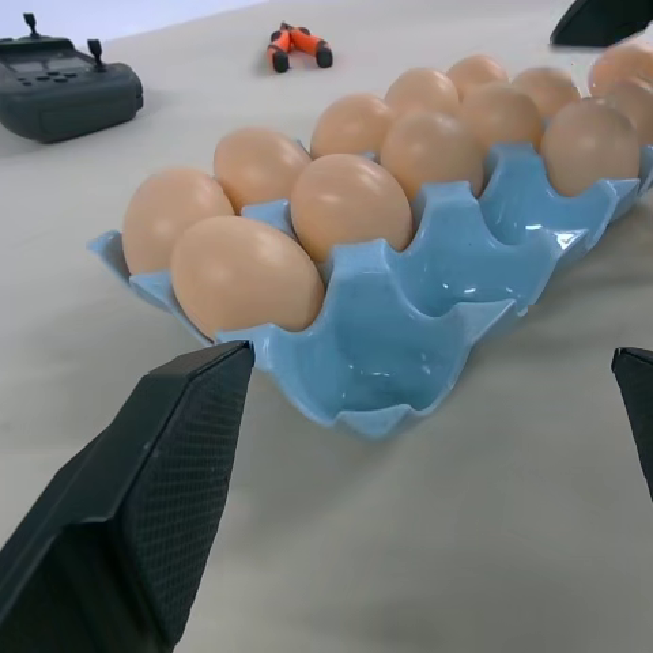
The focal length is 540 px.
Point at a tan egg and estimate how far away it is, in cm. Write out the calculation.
Pixel: (177, 197)
Edges: (124, 252), (210, 177)
Span in pixels = √((210 − 124)² + (252 − 177)²) = 114 px
Actual span ≈ 3.6 cm
Depth = focal length × actual span / span in pixels = 540 × 3.6 / 114 = 17.1 cm
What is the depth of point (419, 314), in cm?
14.4
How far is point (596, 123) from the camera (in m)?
0.192
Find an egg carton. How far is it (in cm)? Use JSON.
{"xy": [387, 347], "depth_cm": 14.5}
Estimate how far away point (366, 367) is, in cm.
14.6
